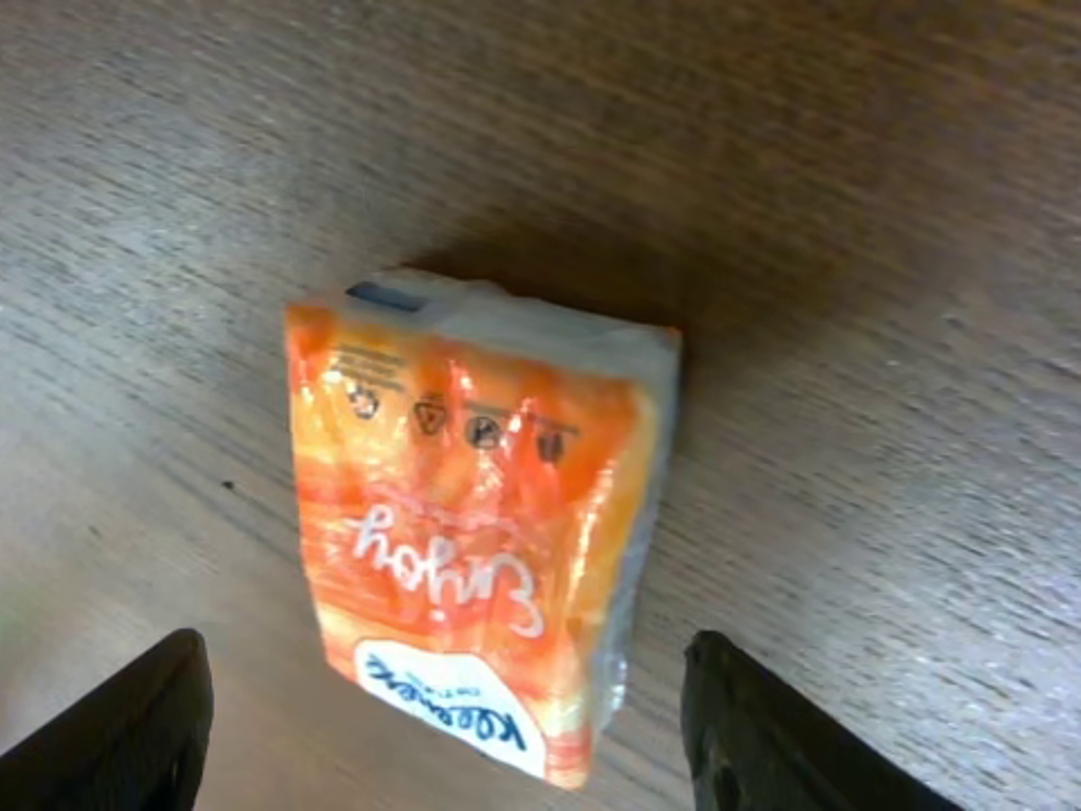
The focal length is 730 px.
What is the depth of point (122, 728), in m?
0.07
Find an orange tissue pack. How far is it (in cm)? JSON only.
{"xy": [478, 530], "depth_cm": 9.4}
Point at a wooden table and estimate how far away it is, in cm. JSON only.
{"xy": [895, 226], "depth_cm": 8.4}
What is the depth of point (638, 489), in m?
0.09
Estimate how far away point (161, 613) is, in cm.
20.4
